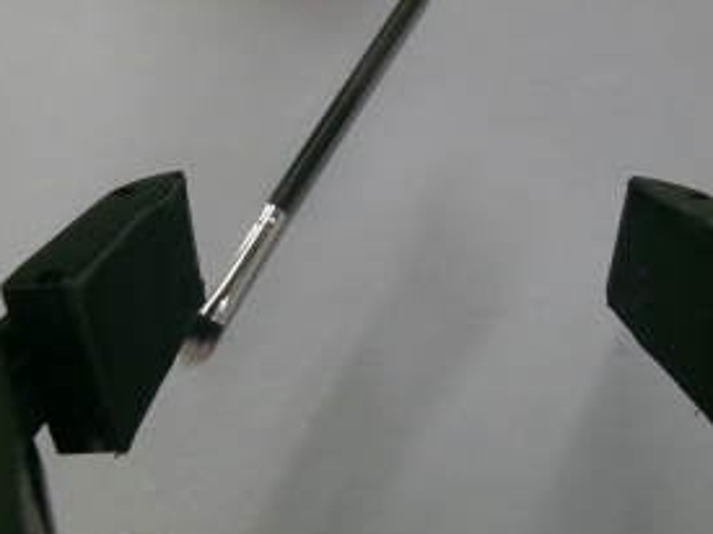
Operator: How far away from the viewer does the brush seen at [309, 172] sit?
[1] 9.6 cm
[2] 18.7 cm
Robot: 2
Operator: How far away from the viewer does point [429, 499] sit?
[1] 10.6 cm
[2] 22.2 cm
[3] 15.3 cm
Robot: 3
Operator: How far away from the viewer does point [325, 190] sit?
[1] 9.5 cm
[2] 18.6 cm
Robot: 2
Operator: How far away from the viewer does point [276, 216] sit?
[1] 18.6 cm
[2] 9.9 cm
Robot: 1
